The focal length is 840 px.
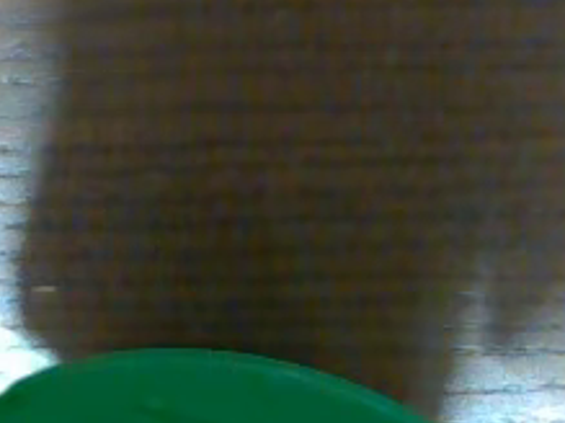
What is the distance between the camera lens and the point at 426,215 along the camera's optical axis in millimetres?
109

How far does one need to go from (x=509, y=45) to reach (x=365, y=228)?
28 millimetres

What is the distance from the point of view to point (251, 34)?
0.102 meters

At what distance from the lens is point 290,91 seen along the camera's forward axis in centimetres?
10.4

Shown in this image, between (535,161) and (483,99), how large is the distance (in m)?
0.010

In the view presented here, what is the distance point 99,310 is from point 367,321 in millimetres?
37

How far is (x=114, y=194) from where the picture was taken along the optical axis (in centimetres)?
10.9

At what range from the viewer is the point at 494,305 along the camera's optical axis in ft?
0.368

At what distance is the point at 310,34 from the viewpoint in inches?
4.03

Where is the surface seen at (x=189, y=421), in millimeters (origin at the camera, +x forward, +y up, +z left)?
(85, -22, 10)

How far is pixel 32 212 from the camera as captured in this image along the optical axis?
11.1 centimetres

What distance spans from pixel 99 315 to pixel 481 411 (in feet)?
0.178

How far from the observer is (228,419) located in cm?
8.5

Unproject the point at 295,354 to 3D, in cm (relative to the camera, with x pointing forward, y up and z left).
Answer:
(11.6, -2.0, -0.1)

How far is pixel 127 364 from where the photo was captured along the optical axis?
0.297 ft

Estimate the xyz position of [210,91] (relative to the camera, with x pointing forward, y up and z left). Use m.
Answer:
(0.105, 0.015, 0.009)
